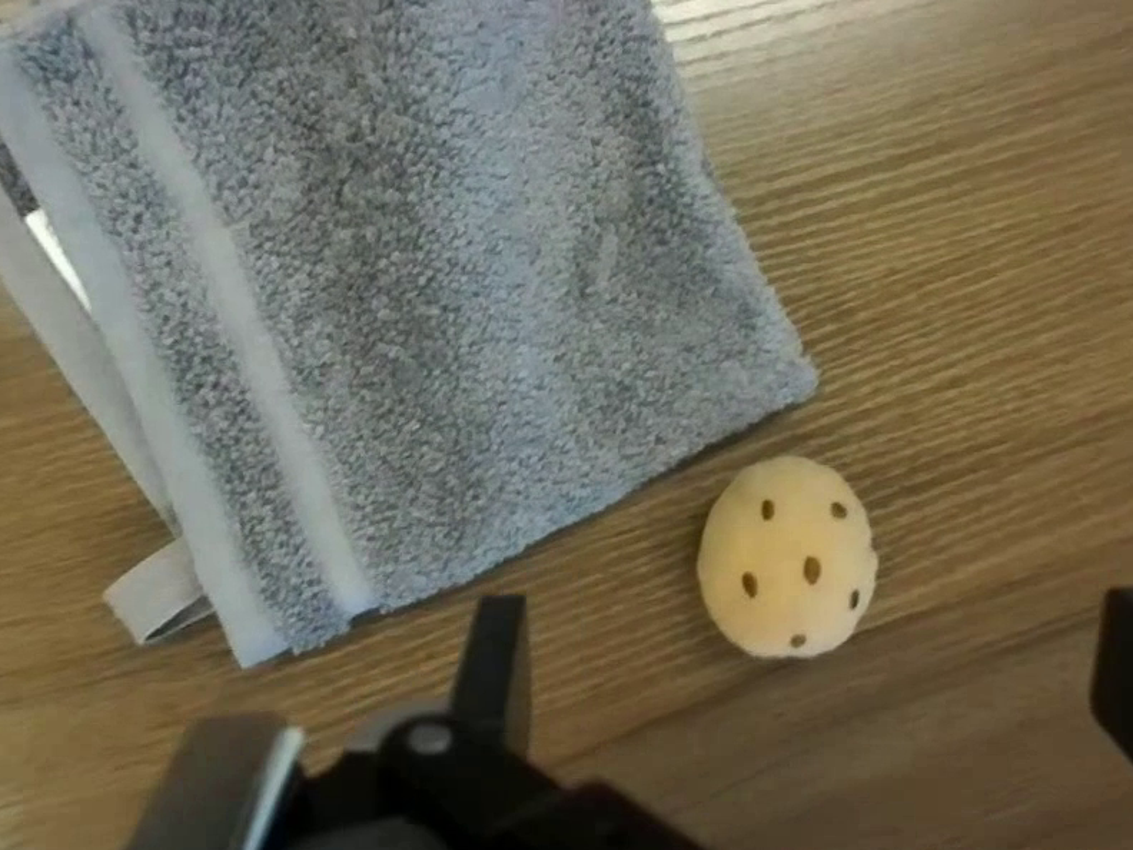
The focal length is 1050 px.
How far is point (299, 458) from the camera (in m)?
0.274
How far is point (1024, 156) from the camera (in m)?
0.304
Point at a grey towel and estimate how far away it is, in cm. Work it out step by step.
Pixel: (434, 305)
Edges: (112, 355), (682, 99)
Span in the image = sqrt((682 - 112)^2 + (355 - 99)^2) = 625 px
Physical span ≈ 16.2 cm
Distance = focal length * physical span / span in the image = 1050 * 16.2 / 625 = 27.2 cm
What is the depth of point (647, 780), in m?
0.311
